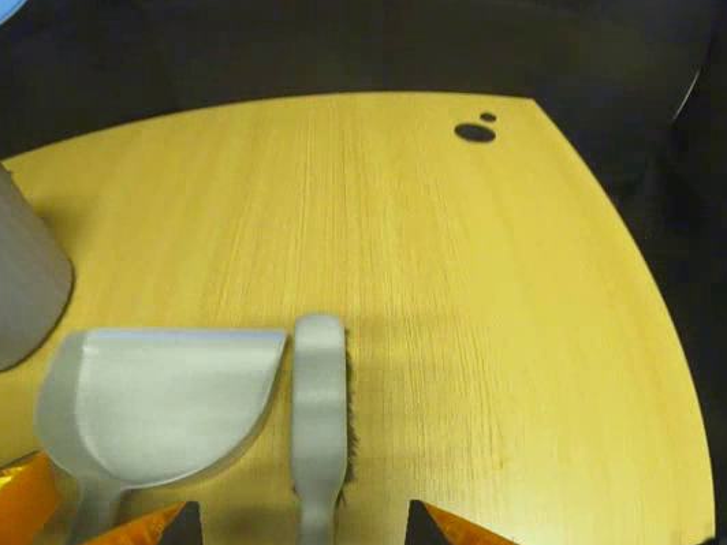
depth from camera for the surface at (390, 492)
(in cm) about 26.2 cm
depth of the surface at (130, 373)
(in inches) about 12.4 in
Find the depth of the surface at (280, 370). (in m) about 0.324 m
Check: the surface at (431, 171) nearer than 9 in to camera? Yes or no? no
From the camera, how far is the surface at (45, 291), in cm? about 32.8 cm
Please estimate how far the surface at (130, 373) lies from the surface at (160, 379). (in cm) about 3.0 cm
